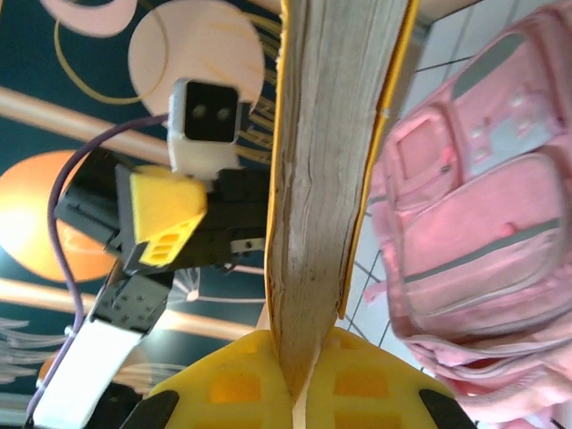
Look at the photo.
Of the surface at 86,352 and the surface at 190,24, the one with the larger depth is the surface at 190,24.
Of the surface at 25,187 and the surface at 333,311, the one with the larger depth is the surface at 25,187.
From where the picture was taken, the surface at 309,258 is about 0.07 m away.
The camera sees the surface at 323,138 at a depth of 0.06 m.
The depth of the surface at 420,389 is 0.06 m.
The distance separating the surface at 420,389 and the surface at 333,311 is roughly 0.02 m.
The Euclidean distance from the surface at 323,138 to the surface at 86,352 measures 0.38 m.
